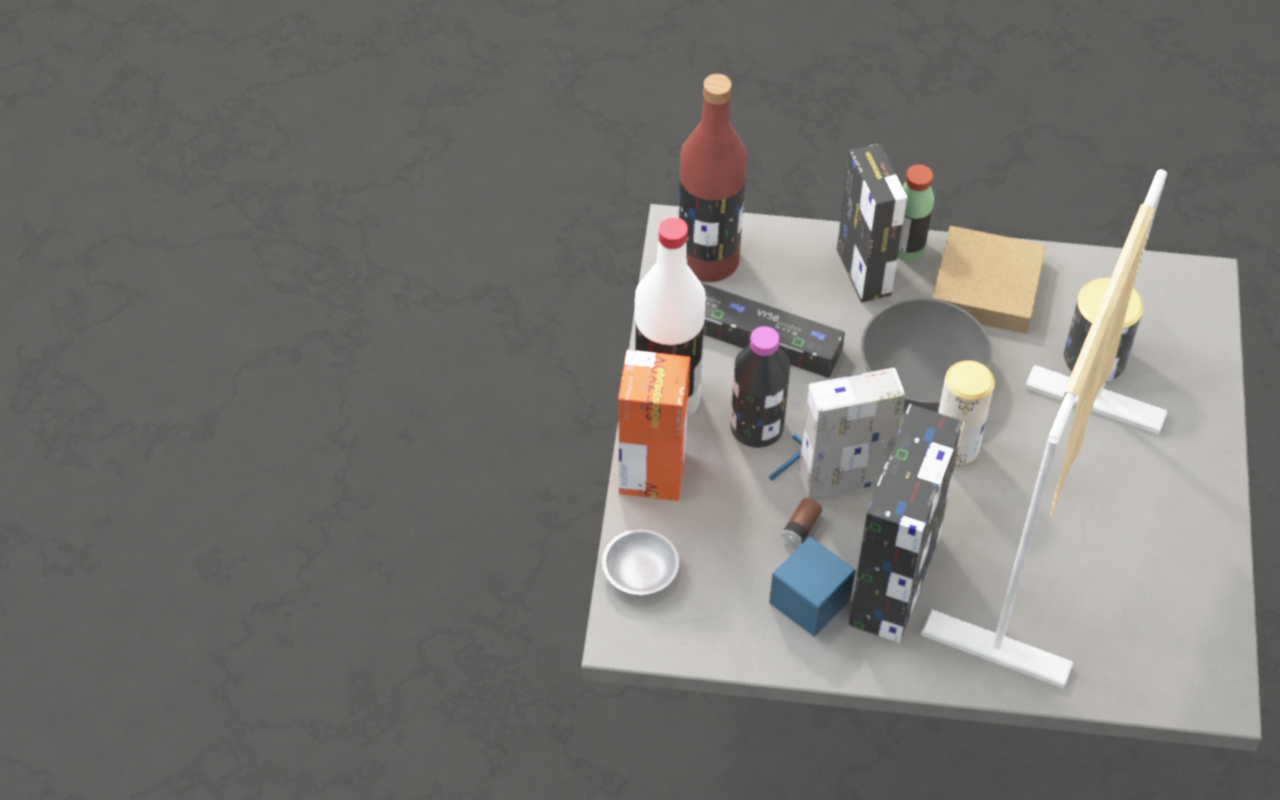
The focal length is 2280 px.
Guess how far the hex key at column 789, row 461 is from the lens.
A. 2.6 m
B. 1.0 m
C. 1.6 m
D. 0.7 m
A
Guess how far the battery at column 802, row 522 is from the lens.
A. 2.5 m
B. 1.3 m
A
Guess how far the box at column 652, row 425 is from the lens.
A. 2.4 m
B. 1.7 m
A
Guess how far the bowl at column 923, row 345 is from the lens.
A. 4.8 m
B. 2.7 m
B
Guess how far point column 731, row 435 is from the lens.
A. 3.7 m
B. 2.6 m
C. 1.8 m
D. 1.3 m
B
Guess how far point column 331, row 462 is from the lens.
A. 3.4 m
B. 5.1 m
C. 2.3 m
A
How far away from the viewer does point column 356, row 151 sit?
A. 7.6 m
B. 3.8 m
B
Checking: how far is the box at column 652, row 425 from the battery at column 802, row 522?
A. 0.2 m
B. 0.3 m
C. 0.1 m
A
